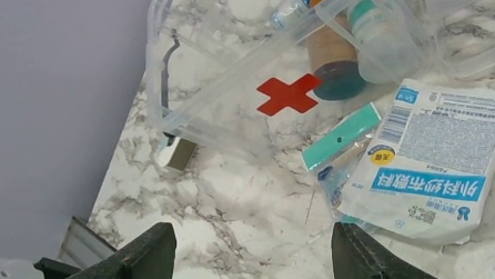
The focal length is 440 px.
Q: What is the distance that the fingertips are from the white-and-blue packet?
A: 190 millimeters
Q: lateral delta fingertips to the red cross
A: 21 millimeters right
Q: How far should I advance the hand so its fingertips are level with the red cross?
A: 184 millimeters
